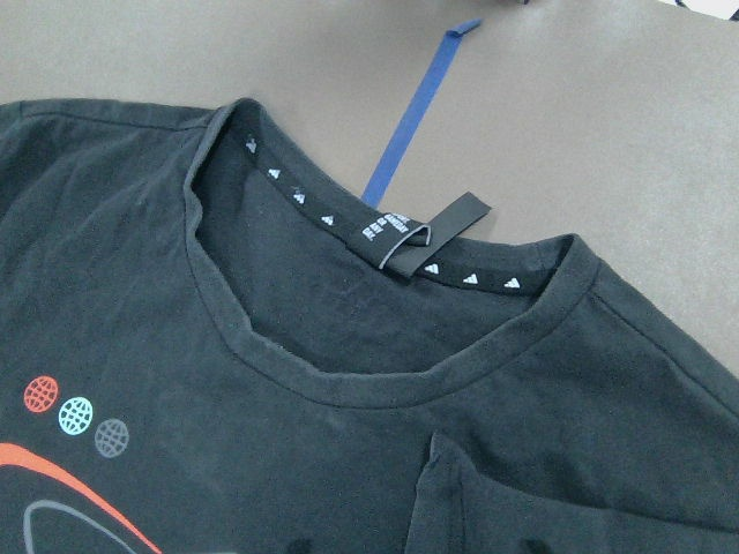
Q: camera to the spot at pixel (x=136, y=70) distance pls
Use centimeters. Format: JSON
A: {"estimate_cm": 31.1}
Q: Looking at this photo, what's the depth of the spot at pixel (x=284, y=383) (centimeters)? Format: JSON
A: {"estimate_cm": 24.7}
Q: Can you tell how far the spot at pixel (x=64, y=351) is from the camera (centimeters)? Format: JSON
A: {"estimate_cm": 26.7}
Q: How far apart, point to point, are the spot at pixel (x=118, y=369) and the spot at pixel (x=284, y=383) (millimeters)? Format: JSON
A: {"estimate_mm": 85}
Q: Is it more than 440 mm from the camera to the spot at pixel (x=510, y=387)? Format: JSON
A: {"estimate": false}
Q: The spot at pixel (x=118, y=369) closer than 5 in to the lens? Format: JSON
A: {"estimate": false}
